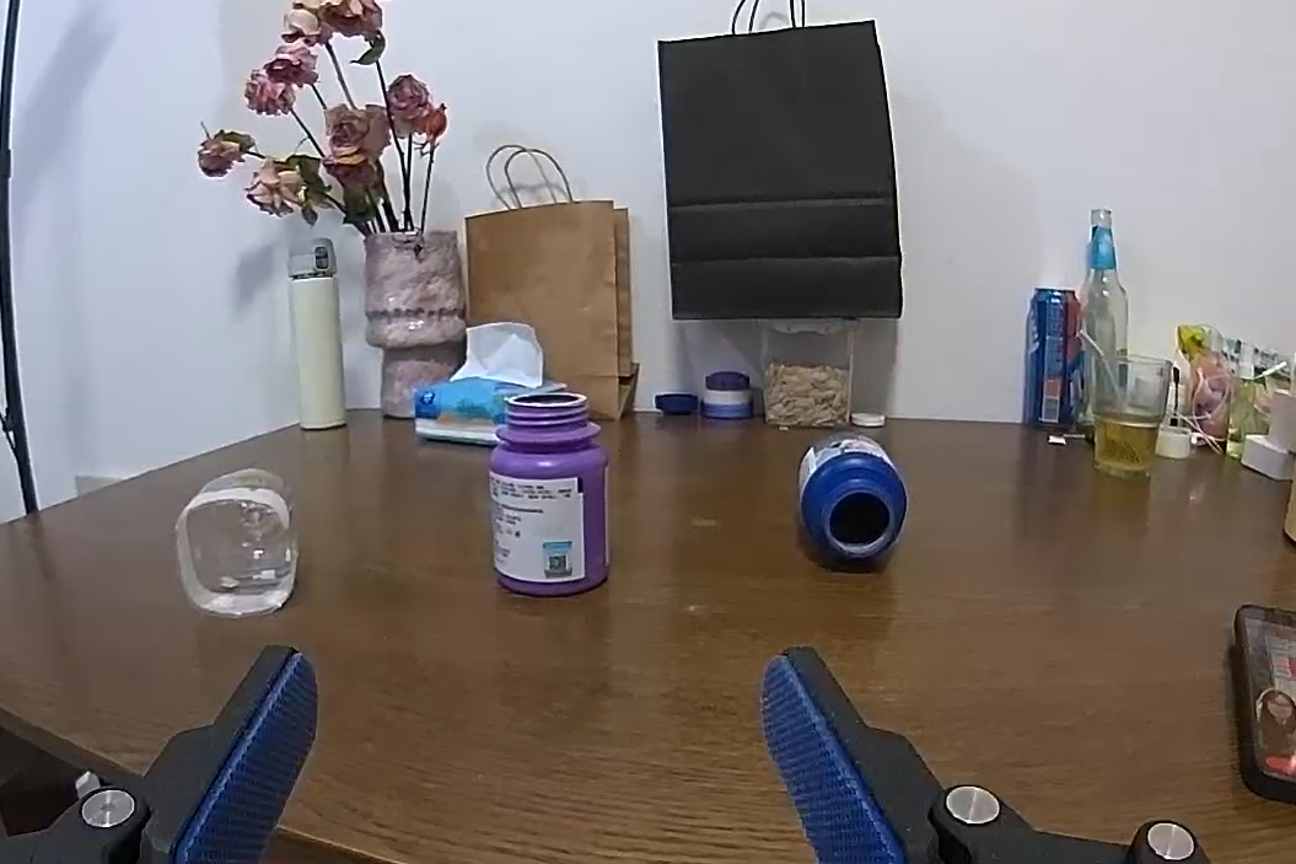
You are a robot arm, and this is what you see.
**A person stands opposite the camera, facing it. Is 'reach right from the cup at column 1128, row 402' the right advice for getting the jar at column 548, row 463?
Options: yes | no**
yes

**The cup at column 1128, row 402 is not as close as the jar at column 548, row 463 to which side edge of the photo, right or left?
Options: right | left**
left

